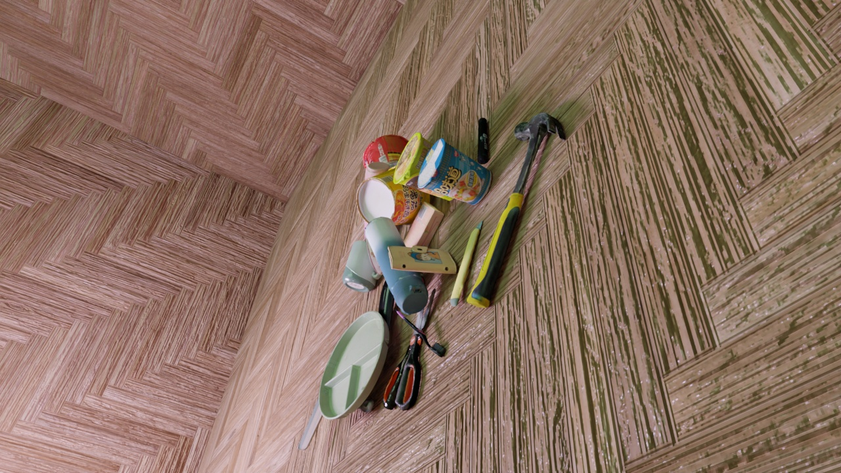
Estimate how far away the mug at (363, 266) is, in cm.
144.9
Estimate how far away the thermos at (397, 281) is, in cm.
113.6
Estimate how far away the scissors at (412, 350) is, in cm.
107.5
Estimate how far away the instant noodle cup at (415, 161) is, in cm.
120.8
